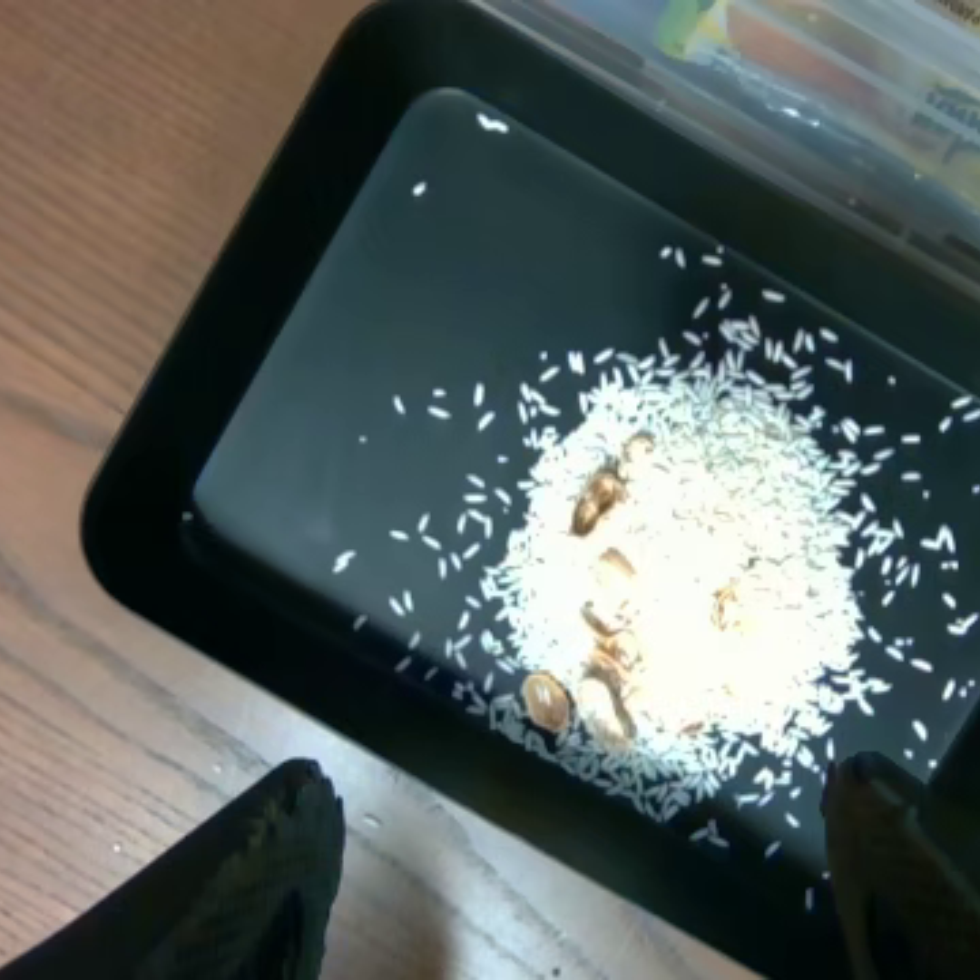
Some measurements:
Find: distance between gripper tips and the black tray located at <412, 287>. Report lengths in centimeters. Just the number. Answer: 20.7
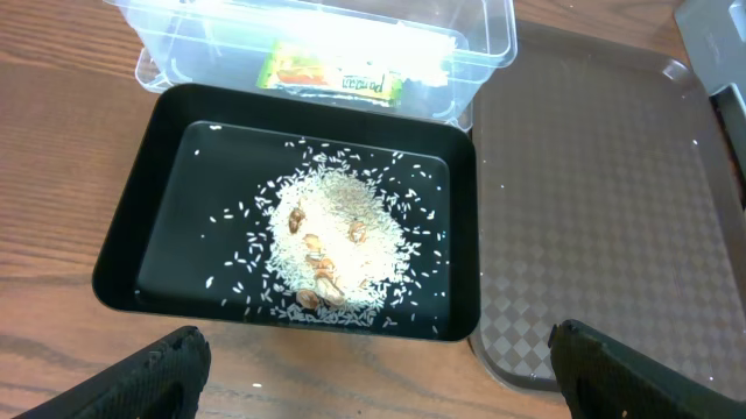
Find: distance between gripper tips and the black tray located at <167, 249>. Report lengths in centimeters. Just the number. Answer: 26.0
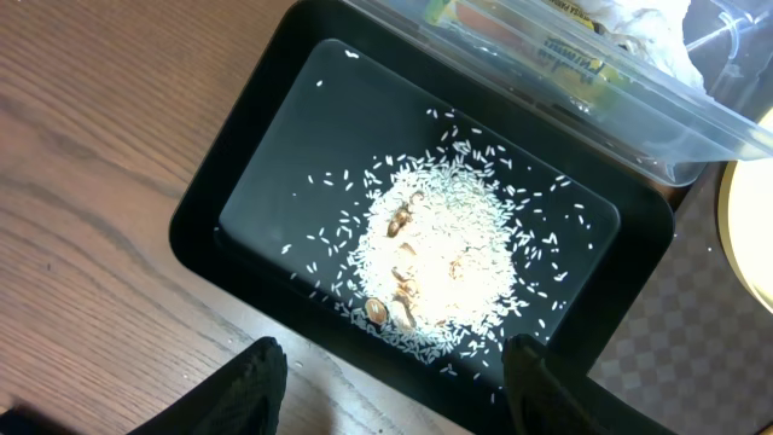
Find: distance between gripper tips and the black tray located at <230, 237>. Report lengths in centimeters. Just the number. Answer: 21.5
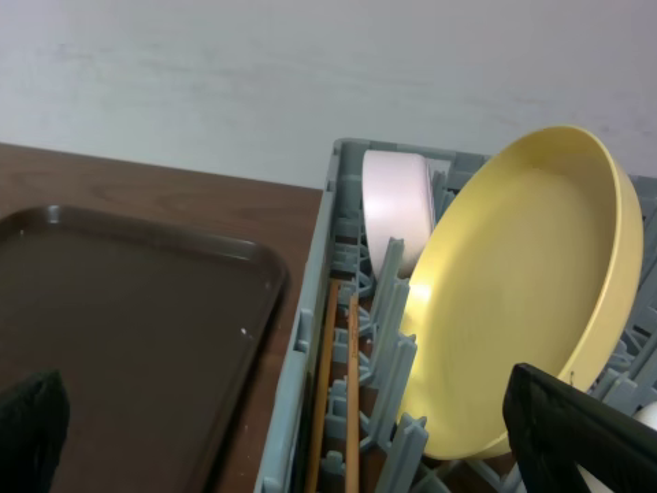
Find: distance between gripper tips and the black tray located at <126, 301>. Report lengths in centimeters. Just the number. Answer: 30.8
